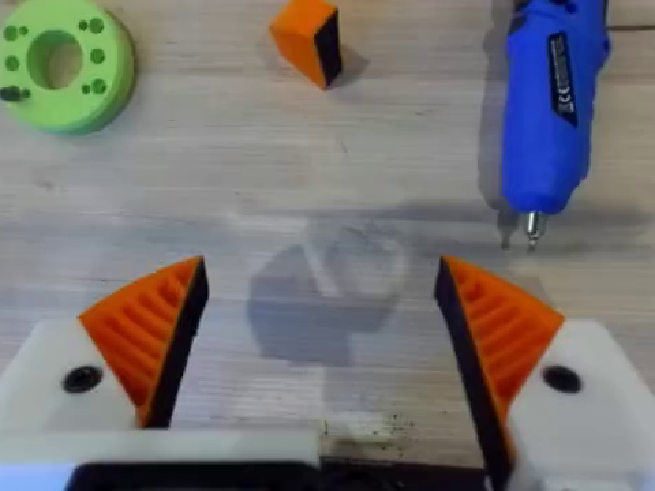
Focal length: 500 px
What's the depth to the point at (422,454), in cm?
About 32.7 centimeters
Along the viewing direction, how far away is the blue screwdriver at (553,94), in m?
About 0.269 meters
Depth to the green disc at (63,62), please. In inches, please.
About 12.9 inches
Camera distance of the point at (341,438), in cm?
About 33.0 centimeters
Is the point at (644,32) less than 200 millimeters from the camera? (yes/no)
No
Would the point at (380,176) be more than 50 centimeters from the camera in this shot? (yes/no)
No
